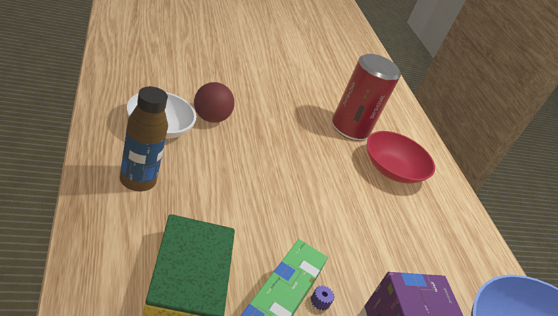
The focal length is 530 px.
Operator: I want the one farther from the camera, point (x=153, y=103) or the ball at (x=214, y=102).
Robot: the ball at (x=214, y=102)
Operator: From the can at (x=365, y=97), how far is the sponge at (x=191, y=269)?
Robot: around 38.6 cm
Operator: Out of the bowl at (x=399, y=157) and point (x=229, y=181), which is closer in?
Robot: point (x=229, y=181)
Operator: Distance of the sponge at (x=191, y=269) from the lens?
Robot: around 51.3 cm
